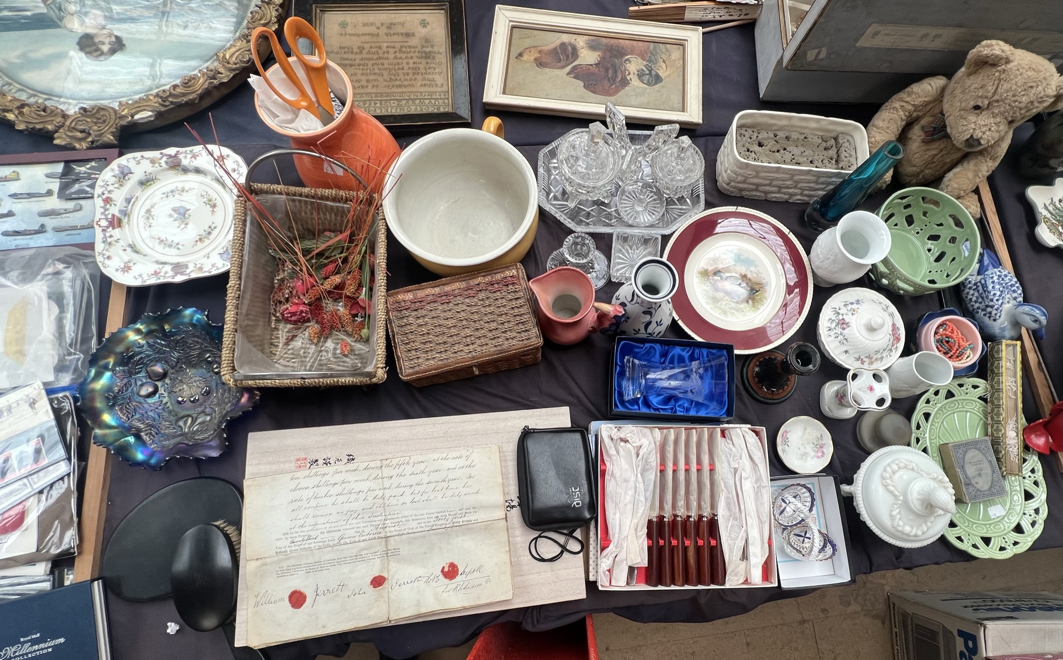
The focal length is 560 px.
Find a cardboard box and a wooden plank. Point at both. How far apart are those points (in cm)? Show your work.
Cardboard box: pixel (602, 518), depth ≈ 79.1 cm
Wooden plank: pixel (97, 471), depth ≈ 82.9 cm
Difference in the image plane ≈ 74.8 cm
Depth difference = 82.9 − 79.1 = 3.8 cm
Distance = √(difference in the image plane² + depth difference²) = √(74.8² + 3.8²) = 74.9 cm
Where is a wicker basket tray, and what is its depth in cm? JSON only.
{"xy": [261, 307], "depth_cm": 86.6}
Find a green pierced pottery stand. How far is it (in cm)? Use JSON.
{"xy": [987, 514], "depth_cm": 85.3}
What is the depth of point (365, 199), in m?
0.850
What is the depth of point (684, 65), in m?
1.029
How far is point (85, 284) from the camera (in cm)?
91.3
